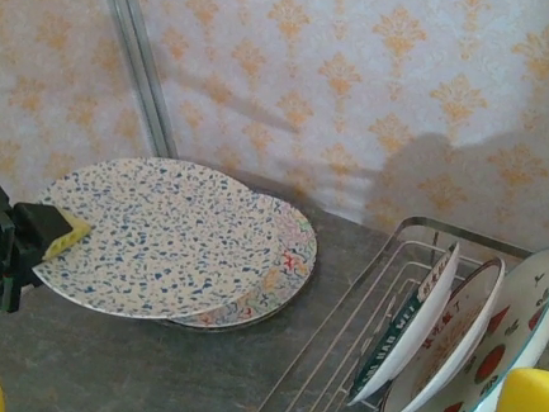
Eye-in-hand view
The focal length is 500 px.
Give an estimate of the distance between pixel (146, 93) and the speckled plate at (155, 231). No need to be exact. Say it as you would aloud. four hundred millimetres
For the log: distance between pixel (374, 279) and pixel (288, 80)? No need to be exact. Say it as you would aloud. two hundred eighty-two millimetres
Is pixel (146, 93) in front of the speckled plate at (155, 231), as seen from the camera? nope
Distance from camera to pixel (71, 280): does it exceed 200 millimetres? yep
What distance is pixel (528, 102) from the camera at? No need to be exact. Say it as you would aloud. four hundred ninety millimetres
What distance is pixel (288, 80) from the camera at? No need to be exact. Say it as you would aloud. six hundred fifty-six millimetres
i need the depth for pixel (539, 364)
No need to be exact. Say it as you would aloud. four hundred thirteen millimetres
